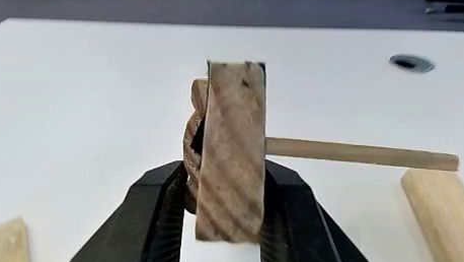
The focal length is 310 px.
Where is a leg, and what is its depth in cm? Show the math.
Location: (230, 126)
Endpoints: (222, 240), (226, 62)
Apparent size = √((226 − 222)² + (240 − 62)²) = 178 px
Real size ≈ 4.7 cm
Distance from the camera = focal length × real size ÷ apparent size = 310 × 4.7 ÷ 178 = 8.2 cm
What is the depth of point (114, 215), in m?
0.070
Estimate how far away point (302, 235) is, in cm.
6.4
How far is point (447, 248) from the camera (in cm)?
19.2
